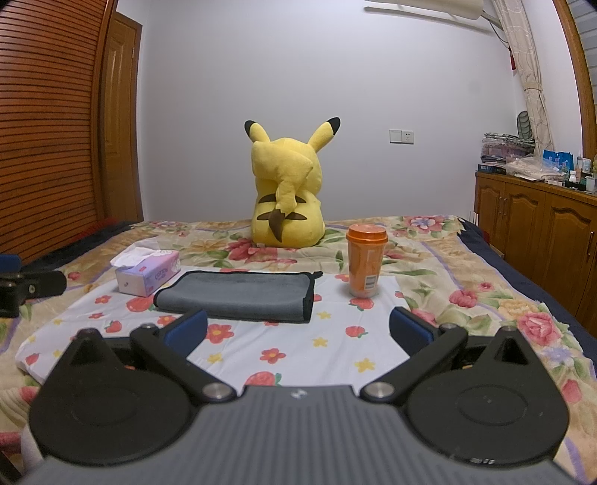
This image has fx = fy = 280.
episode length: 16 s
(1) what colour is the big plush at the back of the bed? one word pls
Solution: Yellow
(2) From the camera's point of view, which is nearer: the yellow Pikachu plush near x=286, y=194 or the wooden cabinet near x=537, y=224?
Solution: the yellow Pikachu plush
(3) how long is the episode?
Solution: 16 seconds
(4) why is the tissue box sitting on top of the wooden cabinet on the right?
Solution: It isn't, it's on the bed
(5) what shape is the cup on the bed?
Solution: It's roughly cylindrical, tapering slightly toward the bottom.
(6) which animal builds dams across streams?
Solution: The beaver
